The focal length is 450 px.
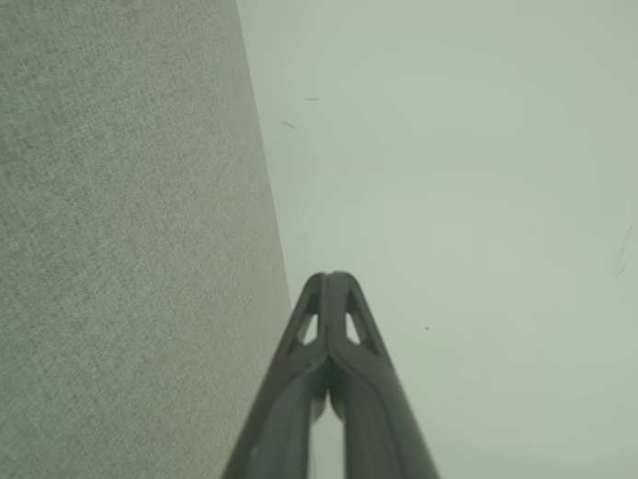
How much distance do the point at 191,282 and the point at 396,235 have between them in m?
0.415

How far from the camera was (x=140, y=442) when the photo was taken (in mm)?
225

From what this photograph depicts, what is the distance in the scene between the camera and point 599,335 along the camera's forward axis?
2.183ft

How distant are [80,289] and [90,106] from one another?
7.7 cm

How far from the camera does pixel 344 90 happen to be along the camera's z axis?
56.5 centimetres

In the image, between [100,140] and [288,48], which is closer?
[100,140]

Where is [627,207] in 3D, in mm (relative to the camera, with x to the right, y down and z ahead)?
(407, -43, 586)

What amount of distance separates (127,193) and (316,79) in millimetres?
393

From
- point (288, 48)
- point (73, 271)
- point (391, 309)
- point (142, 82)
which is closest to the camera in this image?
point (73, 271)

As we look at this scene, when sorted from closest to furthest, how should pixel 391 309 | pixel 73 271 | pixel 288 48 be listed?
pixel 73 271 → pixel 288 48 → pixel 391 309

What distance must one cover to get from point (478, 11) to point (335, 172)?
24.8 cm

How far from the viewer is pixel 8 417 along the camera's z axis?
0.500ft

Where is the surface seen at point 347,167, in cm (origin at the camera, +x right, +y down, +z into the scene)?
(3.8, -9.6, 61.0)

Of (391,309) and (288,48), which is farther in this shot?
(391,309)

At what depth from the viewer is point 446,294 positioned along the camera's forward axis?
0.678 meters

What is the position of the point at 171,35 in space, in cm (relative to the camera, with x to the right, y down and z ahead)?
(-8.4, -11.5, 26.2)

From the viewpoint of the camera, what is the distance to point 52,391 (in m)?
0.171

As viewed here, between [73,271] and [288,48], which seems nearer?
[73,271]

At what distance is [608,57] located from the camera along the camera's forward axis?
0.518 meters

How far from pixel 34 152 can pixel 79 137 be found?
2.5 centimetres

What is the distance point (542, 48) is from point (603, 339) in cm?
43.6

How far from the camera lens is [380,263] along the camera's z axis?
2.201ft

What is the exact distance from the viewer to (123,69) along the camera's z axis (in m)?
0.215
